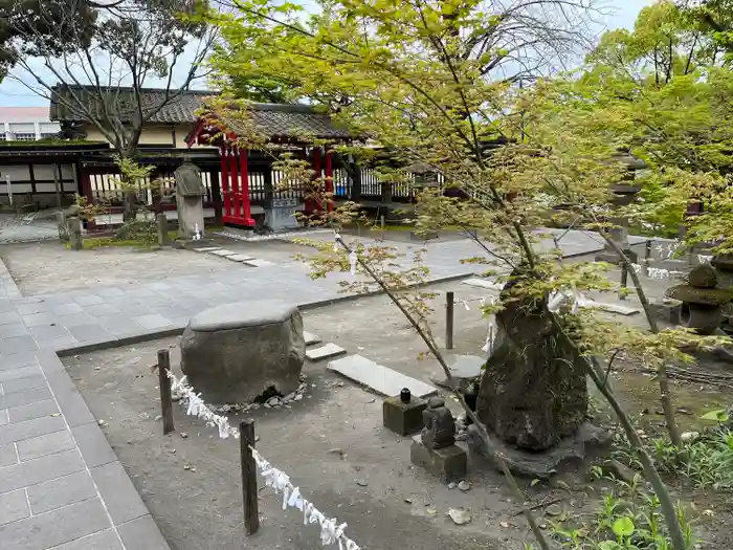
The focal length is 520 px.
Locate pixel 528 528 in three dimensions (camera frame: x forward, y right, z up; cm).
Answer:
(371, 115, -180)

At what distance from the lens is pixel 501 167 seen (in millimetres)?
3104

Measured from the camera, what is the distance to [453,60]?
8.47 ft

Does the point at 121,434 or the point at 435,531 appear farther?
the point at 121,434

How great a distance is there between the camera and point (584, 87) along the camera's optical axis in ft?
20.2

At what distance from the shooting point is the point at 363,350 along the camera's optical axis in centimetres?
743

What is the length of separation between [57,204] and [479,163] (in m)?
28.0

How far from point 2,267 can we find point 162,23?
973 cm

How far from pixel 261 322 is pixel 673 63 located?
13.6 metres

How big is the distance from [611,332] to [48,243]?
1921cm

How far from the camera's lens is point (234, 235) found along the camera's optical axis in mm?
19078

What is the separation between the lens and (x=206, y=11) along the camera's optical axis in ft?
9.66

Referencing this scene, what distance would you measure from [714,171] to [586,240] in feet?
43.6

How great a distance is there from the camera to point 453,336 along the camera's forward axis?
799 centimetres

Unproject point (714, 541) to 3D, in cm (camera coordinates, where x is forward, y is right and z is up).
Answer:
(348, 233, -178)

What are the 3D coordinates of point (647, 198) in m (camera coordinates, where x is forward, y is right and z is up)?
(8.44, 4.55, 1.24)

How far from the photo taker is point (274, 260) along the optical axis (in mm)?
14266

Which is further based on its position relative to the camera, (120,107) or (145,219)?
(120,107)

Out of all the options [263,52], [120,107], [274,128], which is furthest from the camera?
[120,107]

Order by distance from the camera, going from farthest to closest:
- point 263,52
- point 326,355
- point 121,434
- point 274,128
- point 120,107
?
point 120,107
point 274,128
point 326,355
point 121,434
point 263,52

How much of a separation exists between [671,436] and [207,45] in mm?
18688

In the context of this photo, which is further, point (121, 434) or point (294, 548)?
point (121, 434)

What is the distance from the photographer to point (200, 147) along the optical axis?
25875 mm
